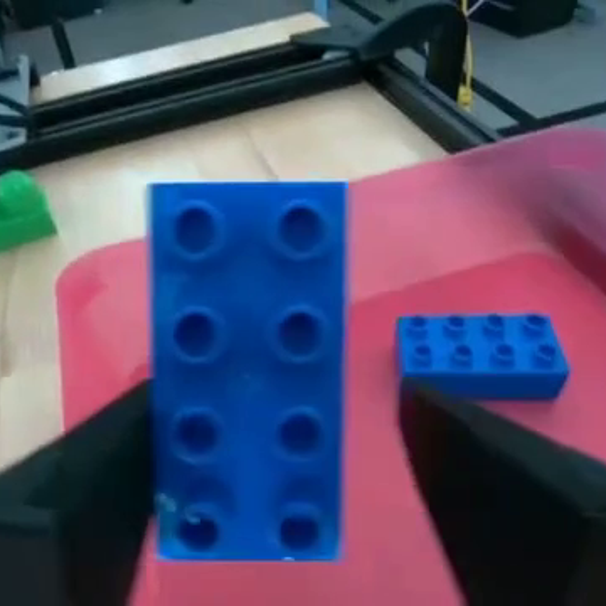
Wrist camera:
Taking its longest dimension, the blue block near 248,255 measures about 60 millimetres.
The distance from the camera to the blue block near 248,255 is 84 millimetres.
Width-wise, the blue block near 248,255 comes in at 30 millimetres.
